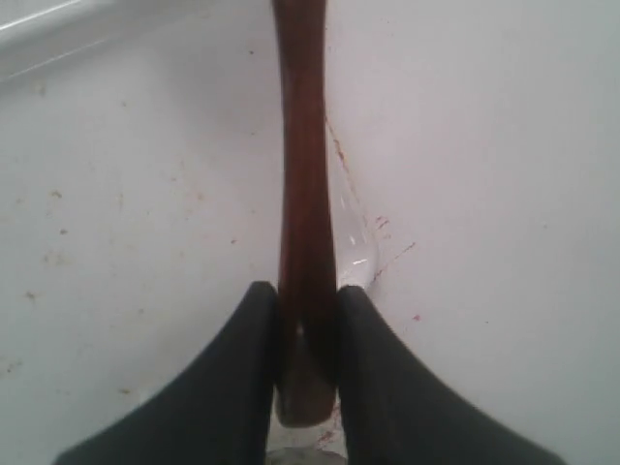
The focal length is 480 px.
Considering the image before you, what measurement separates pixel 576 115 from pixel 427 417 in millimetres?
359

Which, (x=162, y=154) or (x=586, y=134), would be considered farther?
(x=586, y=134)

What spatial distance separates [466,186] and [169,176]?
0.638ft

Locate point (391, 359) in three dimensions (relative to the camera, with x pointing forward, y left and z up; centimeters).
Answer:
(8.2, -1.4, -2.5)

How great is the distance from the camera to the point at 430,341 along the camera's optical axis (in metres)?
0.327

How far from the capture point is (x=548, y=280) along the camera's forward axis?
1.240ft

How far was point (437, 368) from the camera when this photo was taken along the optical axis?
33.5 cm

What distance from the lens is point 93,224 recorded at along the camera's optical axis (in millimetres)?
209

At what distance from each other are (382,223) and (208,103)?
0.126 m

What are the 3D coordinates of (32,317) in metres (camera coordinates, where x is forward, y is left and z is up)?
(0.203, 0.116, -0.044)

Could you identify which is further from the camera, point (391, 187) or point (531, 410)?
point (531, 410)

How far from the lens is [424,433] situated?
0.205 feet

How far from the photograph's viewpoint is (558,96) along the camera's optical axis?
1.134ft

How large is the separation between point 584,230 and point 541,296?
6.7cm

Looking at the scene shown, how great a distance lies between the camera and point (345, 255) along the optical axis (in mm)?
279

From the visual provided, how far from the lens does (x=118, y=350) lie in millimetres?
222

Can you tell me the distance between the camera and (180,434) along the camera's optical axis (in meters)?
0.062

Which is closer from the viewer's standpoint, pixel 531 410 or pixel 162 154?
pixel 162 154

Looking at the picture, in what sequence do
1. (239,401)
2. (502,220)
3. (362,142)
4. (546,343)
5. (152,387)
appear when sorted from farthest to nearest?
(546,343) → (502,220) → (362,142) → (152,387) → (239,401)

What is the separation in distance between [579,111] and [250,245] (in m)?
0.274

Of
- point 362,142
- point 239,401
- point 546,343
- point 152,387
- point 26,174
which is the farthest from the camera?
point 546,343

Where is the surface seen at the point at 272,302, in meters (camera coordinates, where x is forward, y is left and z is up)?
(0.109, 0.008, -0.021)

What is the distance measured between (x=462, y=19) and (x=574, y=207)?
183mm
